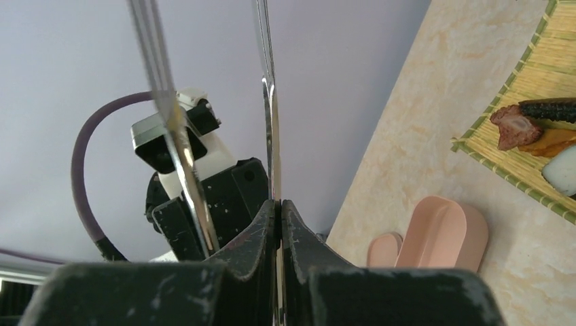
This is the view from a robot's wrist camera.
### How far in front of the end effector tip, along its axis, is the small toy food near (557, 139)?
around 133 mm

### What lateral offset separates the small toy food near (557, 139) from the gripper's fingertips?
283 mm right

